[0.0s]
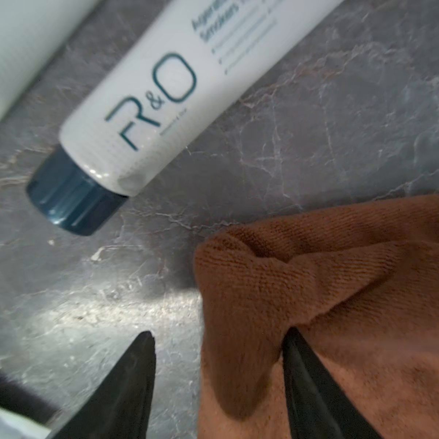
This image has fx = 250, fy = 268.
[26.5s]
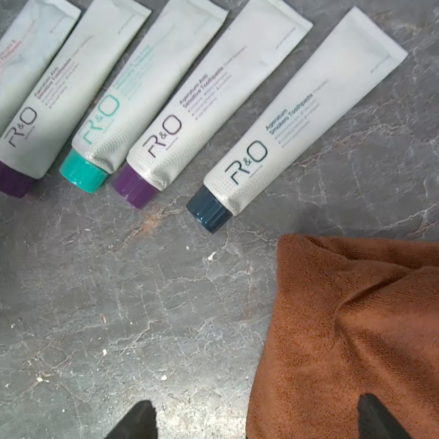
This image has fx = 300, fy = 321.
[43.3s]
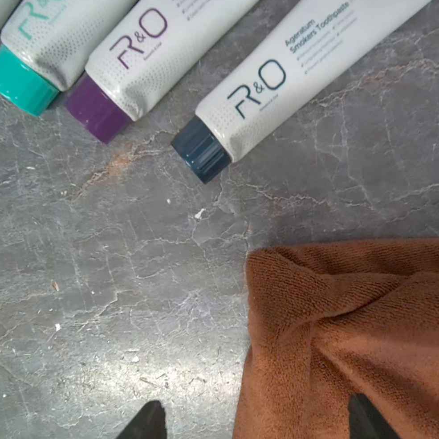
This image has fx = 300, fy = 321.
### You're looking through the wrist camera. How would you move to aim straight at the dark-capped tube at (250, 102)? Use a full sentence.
You point straight at the dark-capped tube at (250, 102) after moving 3mm left and 86mm up.

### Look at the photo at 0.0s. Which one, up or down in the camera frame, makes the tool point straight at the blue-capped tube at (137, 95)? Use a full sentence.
Going by the hand-eye camera, the hand must shift toward the blue-capped tube at (137, 95) up.

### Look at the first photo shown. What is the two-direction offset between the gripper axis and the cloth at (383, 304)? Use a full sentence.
Along its own axes, the gripper should go toward the cloth at (383, 304) by 59mm right and 22mm up.

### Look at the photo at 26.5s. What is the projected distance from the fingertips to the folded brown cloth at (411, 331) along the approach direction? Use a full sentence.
Counting only the direction the gripper points, the folded brown cloth at (411, 331) is ahead of the jaw tips by 75mm.

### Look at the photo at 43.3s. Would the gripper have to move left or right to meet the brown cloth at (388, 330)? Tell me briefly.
The brown cloth at (388, 330) lies to the gripper's right.

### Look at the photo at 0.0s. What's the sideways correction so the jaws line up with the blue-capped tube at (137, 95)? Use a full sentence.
For the fingers to line up with the blue-capped tube at (137, 95), the hand should shift 25mm left.

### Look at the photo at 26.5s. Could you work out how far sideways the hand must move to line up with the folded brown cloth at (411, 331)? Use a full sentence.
The horizontal offset in the image from the tool tip to the folded brown cloth at (411, 331) is 89mm right.

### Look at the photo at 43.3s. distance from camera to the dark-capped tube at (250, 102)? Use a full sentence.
As far as I can tell, the dark-capped tube at (250, 102) is 142mm from the camera.

